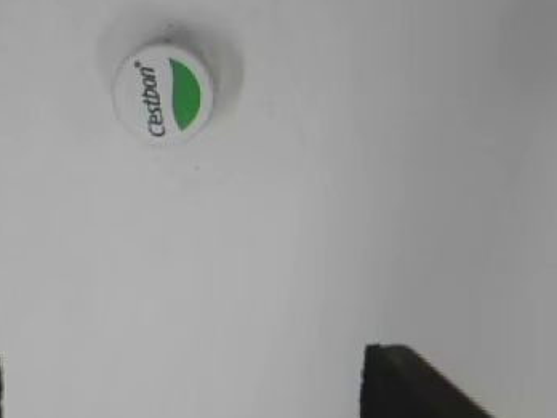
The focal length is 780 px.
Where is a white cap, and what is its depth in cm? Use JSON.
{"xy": [164, 101], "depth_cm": 23.4}
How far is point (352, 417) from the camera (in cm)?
27.0
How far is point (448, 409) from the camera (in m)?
0.097
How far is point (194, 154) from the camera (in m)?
0.245
